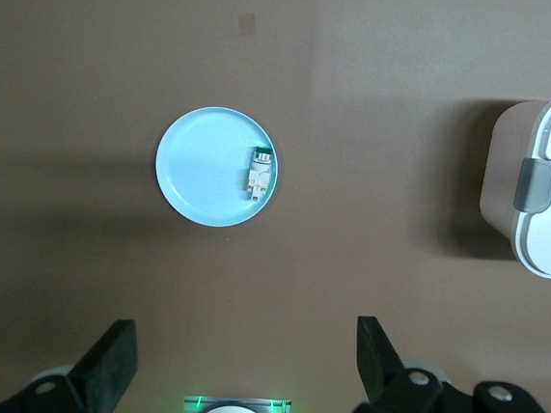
What's the horizontal offset of the round blue plate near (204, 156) from the tool tip in this view? In inches, please. left 3.8 inches
how far forward must the claw go to be level with the round blue plate
In inches, please. 16.6 inches
How far vertically does the round blue plate sit from the gripper's forward line, in the gripper's own frame? In inches, please. up 2.7 inches
